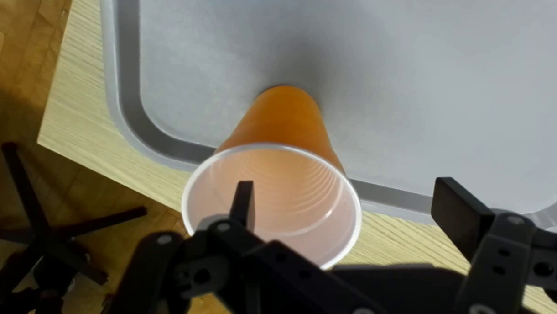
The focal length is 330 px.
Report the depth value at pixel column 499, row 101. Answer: 250 mm.
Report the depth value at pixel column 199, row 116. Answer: 277 mm.
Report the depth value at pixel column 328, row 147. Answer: 176 mm.
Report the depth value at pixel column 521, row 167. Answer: 278 mm.
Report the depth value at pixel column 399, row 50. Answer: 236 mm.
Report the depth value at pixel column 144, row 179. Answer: 320 mm.
